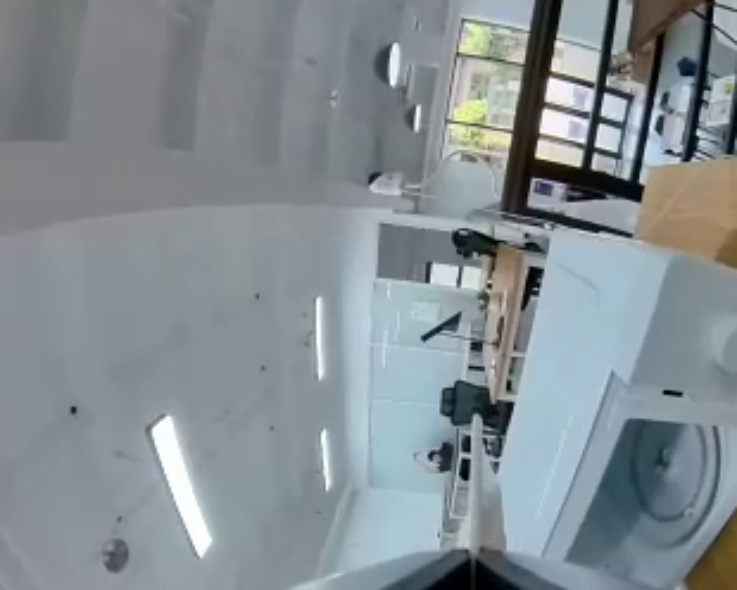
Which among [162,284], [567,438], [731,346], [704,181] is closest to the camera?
[731,346]

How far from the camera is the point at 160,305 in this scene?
3.041 m

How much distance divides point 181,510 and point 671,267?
2.906 m

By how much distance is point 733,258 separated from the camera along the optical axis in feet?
1.116

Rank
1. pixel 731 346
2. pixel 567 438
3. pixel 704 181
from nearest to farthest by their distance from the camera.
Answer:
pixel 731 346 → pixel 567 438 → pixel 704 181

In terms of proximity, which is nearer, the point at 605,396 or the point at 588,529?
the point at 605,396

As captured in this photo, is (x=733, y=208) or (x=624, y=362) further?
(x=733, y=208)

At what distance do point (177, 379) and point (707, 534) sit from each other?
3.730m

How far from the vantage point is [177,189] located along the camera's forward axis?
1333 millimetres

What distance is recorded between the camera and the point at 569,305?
33.5 centimetres

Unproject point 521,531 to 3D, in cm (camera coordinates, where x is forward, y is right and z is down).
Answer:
(35.0, 17.9, 29.3)

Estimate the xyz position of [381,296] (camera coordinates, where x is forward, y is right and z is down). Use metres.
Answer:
(5.373, 0.185, 0.013)

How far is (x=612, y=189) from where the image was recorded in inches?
38.70

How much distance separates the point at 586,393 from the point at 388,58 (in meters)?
4.557

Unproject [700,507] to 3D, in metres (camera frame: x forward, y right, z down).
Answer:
(0.249, 0.381, 0.239)

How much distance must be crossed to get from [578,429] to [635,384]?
0.083 m

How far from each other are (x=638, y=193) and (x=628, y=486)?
985 millimetres

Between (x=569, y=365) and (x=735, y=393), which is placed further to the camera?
(x=569, y=365)

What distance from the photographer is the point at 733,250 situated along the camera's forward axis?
0.342 m

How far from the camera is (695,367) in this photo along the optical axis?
0.586 ft

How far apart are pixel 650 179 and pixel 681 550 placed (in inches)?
28.01

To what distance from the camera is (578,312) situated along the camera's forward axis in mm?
307

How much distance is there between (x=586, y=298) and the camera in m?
0.292
